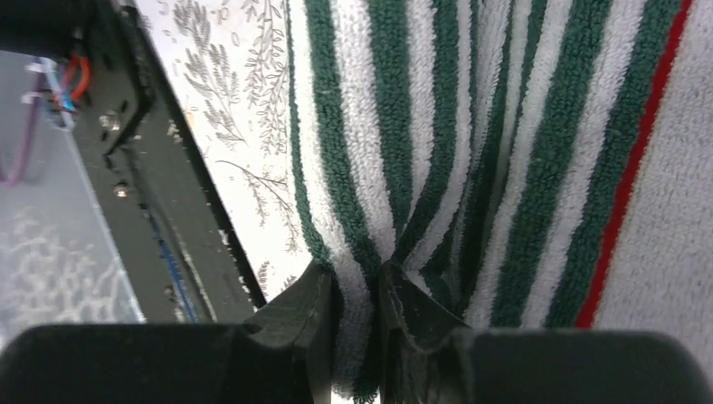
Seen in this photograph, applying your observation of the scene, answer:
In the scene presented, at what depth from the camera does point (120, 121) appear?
0.268 meters

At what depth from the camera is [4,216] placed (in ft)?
1.428

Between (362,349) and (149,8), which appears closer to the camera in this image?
(362,349)

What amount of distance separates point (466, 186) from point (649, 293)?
61mm

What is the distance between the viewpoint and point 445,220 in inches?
5.13

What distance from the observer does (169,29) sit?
242 mm

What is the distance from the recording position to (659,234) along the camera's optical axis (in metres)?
0.106

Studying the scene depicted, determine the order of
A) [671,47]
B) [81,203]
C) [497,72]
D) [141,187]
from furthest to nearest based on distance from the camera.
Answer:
[81,203] > [141,187] > [497,72] > [671,47]

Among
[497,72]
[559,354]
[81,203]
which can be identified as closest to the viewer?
[559,354]

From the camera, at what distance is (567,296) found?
0.382 ft

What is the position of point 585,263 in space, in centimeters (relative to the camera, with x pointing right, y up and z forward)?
(6.7, -1.8, 11.3)

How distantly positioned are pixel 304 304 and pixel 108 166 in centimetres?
26.8

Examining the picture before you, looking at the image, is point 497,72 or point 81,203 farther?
point 81,203

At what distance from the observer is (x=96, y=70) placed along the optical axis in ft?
0.910

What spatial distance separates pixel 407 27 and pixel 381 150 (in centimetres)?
3.3

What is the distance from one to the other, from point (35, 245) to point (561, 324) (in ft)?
1.569

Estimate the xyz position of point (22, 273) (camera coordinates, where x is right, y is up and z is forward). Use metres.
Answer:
(-0.367, -0.078, 0.428)

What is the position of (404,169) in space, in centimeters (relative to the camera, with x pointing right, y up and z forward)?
(1.4, 0.9, 11.2)

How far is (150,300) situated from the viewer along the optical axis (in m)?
0.281

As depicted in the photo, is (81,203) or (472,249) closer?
(472,249)

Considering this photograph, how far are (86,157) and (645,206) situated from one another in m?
0.359

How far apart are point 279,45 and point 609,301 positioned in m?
0.176

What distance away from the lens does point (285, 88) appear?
19.7cm
